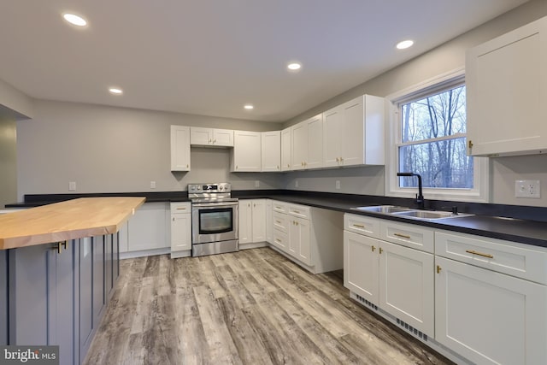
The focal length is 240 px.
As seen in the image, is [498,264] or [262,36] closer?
[498,264]

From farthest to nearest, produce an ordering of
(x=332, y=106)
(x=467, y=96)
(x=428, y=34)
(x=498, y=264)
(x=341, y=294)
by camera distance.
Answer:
(x=332, y=106) → (x=341, y=294) → (x=428, y=34) → (x=467, y=96) → (x=498, y=264)

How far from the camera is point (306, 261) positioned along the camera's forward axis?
308 centimetres

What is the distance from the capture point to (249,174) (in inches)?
190

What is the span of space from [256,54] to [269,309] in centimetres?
242

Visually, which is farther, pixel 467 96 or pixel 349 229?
pixel 349 229

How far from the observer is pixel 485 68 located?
5.32 feet

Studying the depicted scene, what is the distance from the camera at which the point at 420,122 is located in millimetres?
2496

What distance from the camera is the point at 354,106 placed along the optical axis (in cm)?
272

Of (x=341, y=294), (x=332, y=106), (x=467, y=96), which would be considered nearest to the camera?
(x=467, y=96)

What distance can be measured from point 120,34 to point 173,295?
2.46 meters

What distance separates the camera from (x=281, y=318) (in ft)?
6.79

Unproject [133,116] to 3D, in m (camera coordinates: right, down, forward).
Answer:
(-2.31, -1.09, 3.99)

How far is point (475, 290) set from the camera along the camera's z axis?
1.39 metres

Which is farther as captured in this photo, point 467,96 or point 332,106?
point 332,106

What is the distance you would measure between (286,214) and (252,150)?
1.54m

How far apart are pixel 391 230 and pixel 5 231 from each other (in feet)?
7.24

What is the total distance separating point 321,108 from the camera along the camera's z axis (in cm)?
388

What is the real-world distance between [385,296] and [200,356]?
57.8 inches

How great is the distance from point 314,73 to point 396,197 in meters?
1.67

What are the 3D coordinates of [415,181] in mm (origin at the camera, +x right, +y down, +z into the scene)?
(1477, -9, 2506)

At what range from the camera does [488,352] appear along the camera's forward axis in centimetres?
134

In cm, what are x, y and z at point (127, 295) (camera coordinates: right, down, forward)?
(-152, 117, 251)
